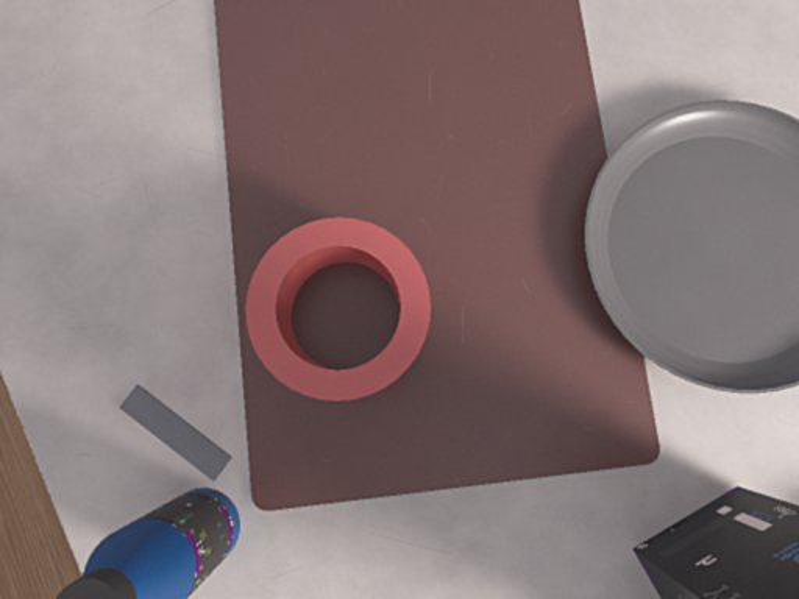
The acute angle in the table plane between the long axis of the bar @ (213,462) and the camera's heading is 55 degrees.
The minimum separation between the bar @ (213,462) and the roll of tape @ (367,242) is 2.6 inches.
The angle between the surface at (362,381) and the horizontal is 0 degrees.
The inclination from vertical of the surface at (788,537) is 0 degrees.
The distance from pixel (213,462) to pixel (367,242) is 7.1 inches.
